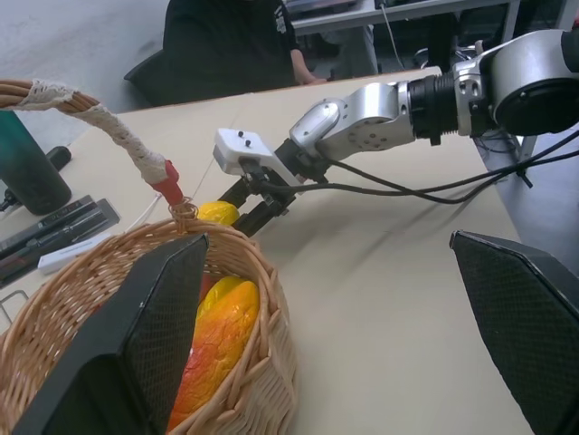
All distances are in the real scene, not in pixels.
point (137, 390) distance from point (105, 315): 14 millimetres.
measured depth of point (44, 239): 528 millimetres.
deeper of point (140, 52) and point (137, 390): Point (140, 52).
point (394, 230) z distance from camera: 395 millimetres.
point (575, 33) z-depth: 263 millimetres.
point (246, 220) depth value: 378 millimetres.
